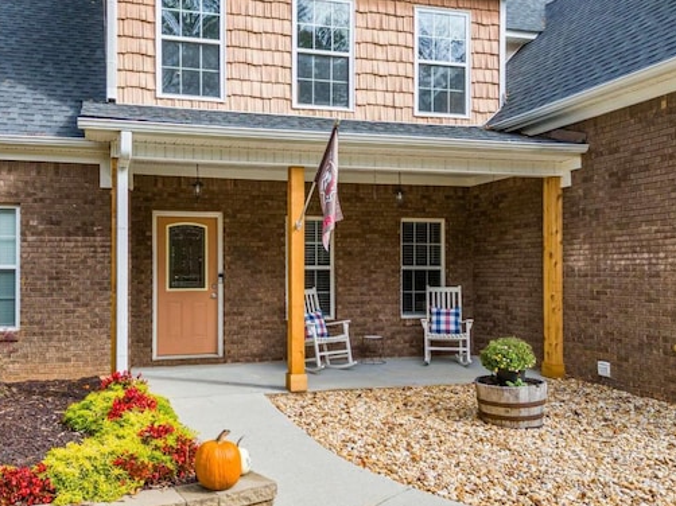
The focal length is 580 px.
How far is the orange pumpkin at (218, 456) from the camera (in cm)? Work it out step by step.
Edges: (225, 429), (224, 490)
True size ~ 34.6 cm
Size in pixels = sqrt((225 - 224)**2 + (490 - 429)**2) = 61 px
Distance from the camera = focal length * true size / size in pixels = 580 * 34.6 / 61 = 329.0 cm
